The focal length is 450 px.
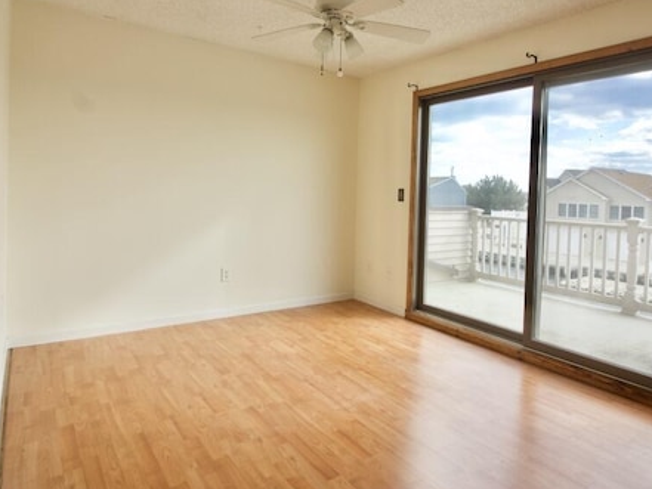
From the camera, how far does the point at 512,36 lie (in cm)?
336

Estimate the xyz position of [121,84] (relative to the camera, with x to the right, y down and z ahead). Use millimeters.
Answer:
(-1657, -1314, 3734)

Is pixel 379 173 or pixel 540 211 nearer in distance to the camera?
pixel 540 211

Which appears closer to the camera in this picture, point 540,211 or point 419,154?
point 540,211

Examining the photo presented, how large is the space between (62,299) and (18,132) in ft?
4.25

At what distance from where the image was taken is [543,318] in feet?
11.3

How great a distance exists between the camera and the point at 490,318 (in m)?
4.04

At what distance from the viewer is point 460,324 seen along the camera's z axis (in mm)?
4058

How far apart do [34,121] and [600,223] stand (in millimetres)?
4370

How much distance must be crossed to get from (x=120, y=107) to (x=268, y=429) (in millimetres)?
2822

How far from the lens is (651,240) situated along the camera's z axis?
11.2 ft

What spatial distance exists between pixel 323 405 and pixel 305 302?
2275 millimetres

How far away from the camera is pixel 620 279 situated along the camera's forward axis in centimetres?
363

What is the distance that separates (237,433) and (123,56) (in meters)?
3.07

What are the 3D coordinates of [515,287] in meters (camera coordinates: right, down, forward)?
(2.00, 0.45, 4.63)

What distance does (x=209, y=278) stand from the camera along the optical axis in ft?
14.2

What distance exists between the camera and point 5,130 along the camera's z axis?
3054mm

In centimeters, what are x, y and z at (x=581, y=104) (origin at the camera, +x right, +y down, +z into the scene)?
(186, -102, 308)

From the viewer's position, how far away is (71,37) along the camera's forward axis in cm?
351

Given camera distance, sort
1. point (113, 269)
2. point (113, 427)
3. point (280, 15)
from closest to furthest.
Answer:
point (113, 427), point (280, 15), point (113, 269)

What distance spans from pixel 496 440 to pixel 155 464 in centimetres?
164

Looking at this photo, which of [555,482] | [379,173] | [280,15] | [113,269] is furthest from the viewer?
[379,173]

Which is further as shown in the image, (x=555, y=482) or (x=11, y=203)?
(x=11, y=203)
